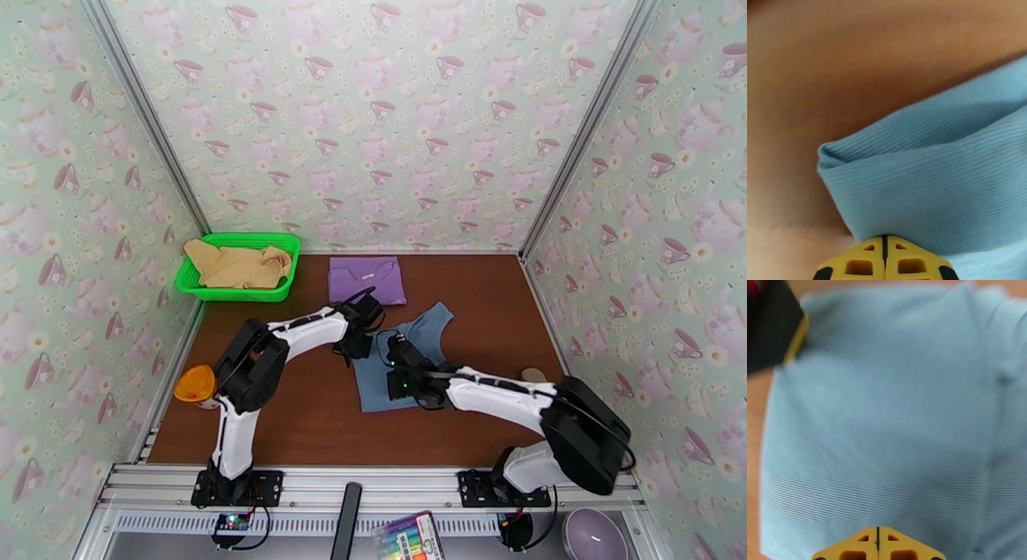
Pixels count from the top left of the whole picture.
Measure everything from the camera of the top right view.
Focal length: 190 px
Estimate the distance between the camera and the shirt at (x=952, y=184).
8 centimeters
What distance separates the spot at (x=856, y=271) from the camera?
7 centimeters
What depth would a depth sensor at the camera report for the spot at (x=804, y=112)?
8 centimeters
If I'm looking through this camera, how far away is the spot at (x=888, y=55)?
8 centimeters
